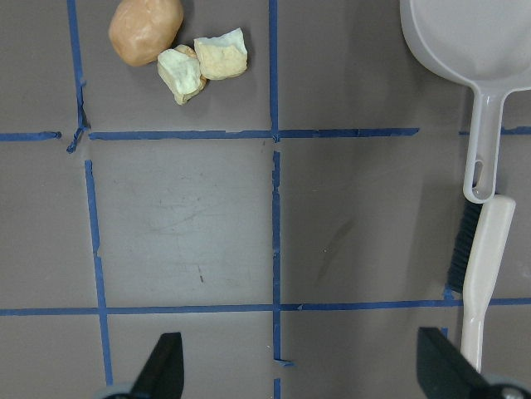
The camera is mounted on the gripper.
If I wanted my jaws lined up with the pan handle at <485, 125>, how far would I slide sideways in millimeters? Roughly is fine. 227 mm right
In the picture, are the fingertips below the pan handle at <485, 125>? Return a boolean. true
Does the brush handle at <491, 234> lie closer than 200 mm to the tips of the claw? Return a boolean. false
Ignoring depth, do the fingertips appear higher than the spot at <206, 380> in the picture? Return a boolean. true
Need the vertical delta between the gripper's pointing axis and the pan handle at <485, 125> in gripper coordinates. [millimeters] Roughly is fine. 111 mm up
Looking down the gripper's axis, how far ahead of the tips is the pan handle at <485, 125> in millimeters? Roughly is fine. 282 mm
